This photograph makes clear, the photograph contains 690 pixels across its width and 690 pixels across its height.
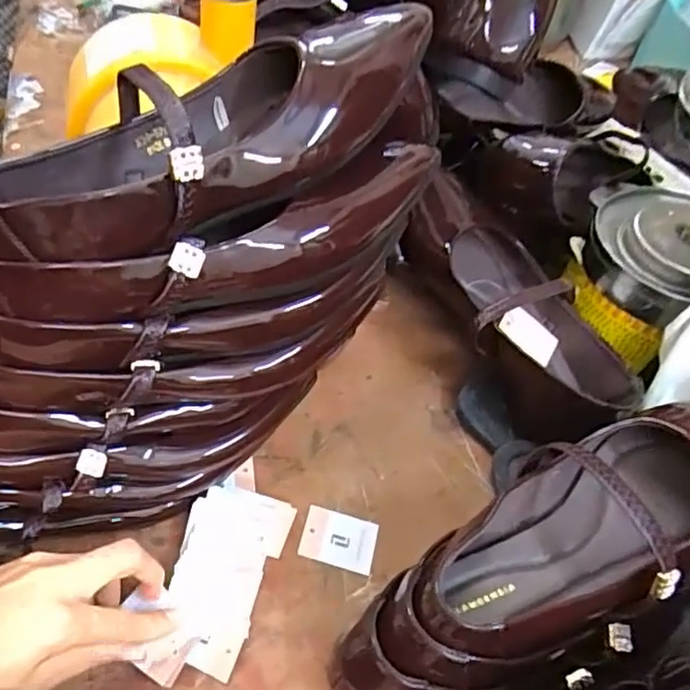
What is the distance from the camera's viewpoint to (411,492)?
1.508ft

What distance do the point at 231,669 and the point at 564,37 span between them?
943 mm

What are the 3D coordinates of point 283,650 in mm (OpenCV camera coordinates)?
(-39, 191, 367)

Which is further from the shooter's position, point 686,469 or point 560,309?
point 560,309

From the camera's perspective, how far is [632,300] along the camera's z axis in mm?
510

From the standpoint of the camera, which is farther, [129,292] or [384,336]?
[384,336]

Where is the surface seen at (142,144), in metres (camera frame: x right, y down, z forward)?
(-0.110, -0.107, 0.331)

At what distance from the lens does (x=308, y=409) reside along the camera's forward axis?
1.604 ft

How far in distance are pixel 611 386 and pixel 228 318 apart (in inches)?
12.10

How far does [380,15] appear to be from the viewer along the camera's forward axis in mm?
334

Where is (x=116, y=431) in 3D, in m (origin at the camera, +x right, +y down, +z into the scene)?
(-0.129, 0.049, 0.329)

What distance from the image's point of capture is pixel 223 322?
1.048 ft

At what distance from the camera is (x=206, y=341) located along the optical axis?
12.75 inches

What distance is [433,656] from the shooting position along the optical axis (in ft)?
1.04

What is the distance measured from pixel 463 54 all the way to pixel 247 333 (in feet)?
0.82

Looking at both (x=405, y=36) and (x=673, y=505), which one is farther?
(x=673, y=505)

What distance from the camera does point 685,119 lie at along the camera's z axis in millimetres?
469

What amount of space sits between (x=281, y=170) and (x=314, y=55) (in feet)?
0.19

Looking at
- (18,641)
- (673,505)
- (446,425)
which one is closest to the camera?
(18,641)

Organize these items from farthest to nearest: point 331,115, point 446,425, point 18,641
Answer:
point 446,425 → point 331,115 → point 18,641

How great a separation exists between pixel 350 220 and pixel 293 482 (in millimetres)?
204

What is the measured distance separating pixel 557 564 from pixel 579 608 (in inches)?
1.85

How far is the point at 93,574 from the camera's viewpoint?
0.973 ft
